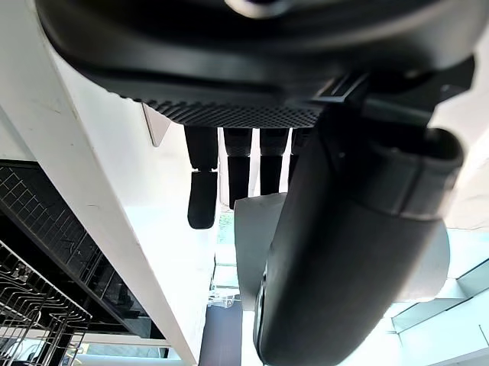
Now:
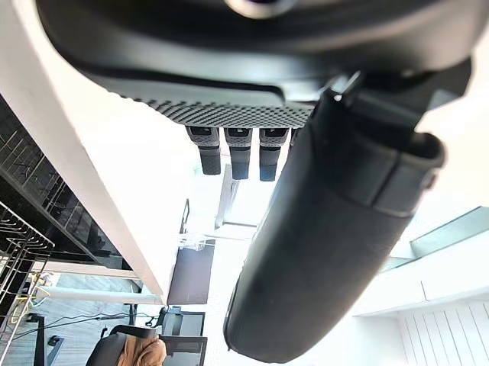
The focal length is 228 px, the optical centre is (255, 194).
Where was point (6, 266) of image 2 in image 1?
[47, 343]
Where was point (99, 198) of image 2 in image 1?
[145, 282]
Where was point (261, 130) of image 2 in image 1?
on the gripper
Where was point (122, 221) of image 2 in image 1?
[164, 299]
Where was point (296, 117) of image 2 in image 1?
on the gripper
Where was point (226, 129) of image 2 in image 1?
on the gripper
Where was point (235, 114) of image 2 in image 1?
on the gripper
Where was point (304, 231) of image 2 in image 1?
on the gripper
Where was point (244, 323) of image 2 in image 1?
on the gripper
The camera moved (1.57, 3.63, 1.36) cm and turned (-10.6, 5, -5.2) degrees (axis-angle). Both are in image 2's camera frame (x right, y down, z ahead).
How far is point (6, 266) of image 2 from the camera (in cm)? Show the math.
Match in image 1: (47, 343)
Lens distortion: too large to triangulate
Estimated depth: about 50.8 cm
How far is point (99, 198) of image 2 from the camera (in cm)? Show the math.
Match in image 1: (145, 282)
Lens distortion: small
Corrected for the turn = (145, 282) rotated by (10.6, -5, 5.2) degrees = (120, 228)
Disparity in y = 228 - 198 = 30 px
Pixels from centre = 228 - 194 = 34 px
Depth = (focal length * move down - pixels from centre * move ahead) / disparity = (228 * 3.63 - 34 * 1.36) / 30 = (827.64 - 46.24) / 30 = 781.4 / 30 = 26.0 cm
